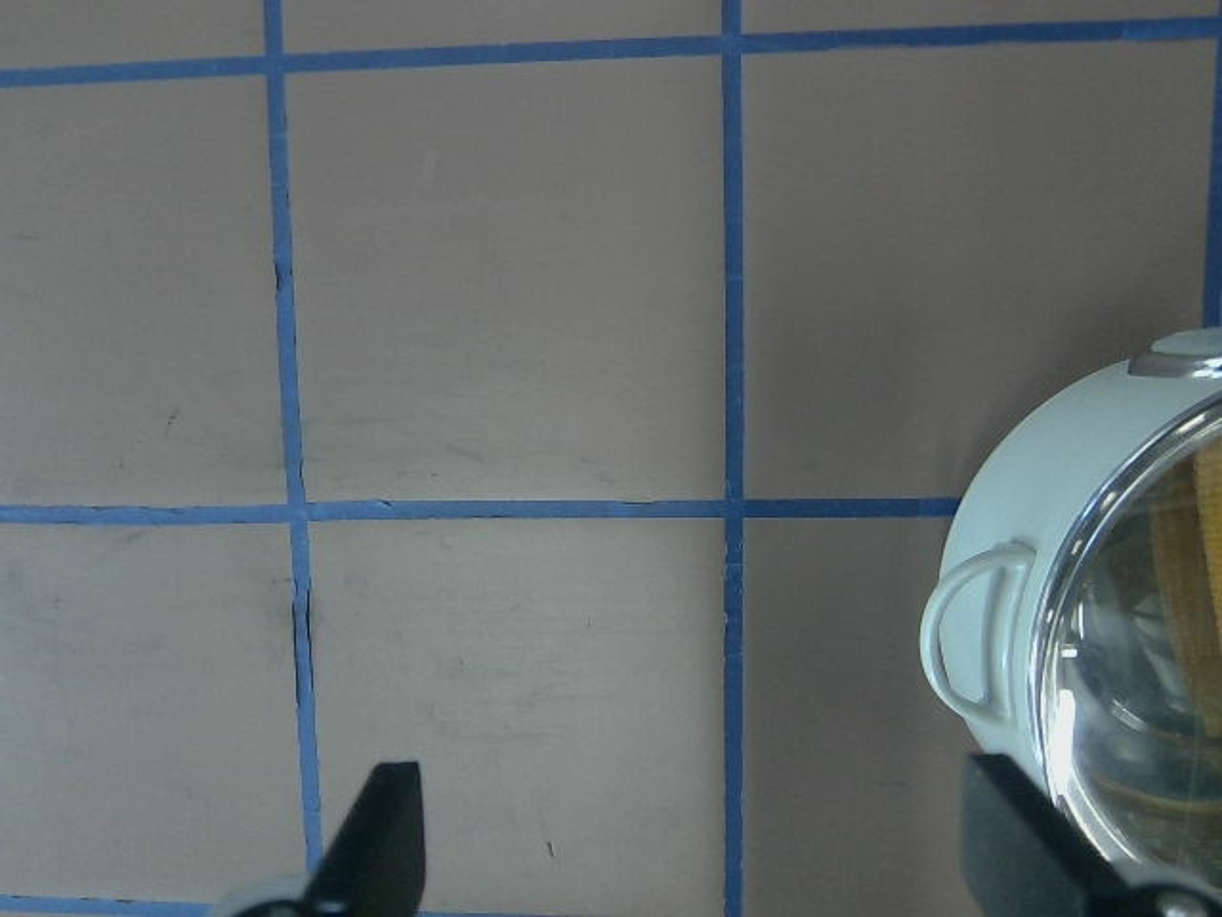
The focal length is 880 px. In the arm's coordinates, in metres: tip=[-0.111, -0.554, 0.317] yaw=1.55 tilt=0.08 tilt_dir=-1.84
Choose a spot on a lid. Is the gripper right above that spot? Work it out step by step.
Lid: at (1127, 682)
Spot straight below the gripper: (685, 517)
Error right in the picture ≈ 0.212 m
Error up in the picture ≈ -0.075 m
Picture right, in the arm's axes = (cos(yaw), sin(yaw)) = (cos(1.55), sin(1.55)) = (0.021, 1.000)
Picture up, in the arm's axes = (-sin(yaw), cos(yaw)) = (-1.000, 0.021)
Move = error right · picture right + error up · picture up = 0.212 · (0.021, 1.000) + (-0.075) · (-1.000, 0.021) = (0.079, 0.210) m
Goal = tip + move = (-0.111, -0.554) + (0.079, 0.210) = (-0.032, -0.344) m
Length of the move = √(0.079² + 0.210²) = 0.224 m
Lined up (within 0.02 m)? 0.224 ≥ 0.02, so no
